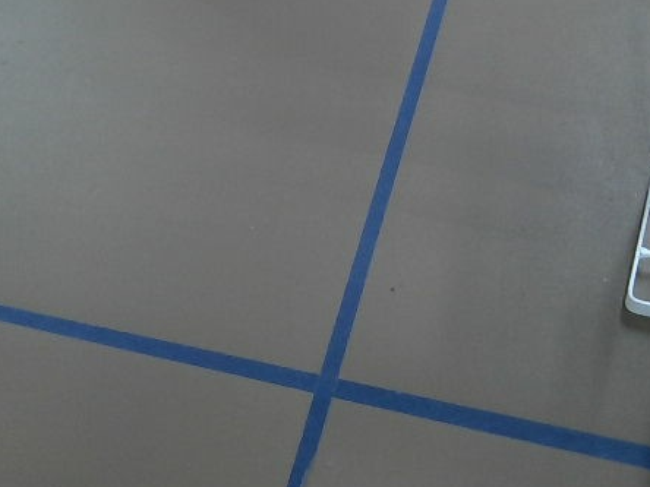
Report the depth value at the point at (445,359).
Its depth is about 33 cm.
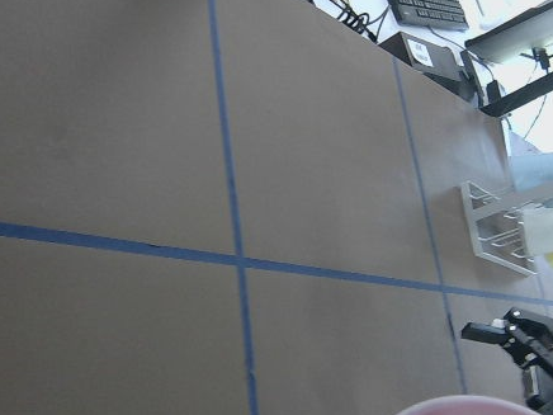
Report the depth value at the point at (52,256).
Its depth is about 43 cm.
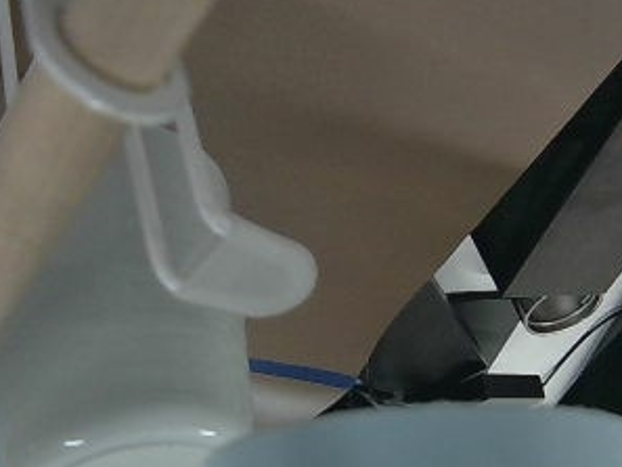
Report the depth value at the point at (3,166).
Its depth is about 12 cm.
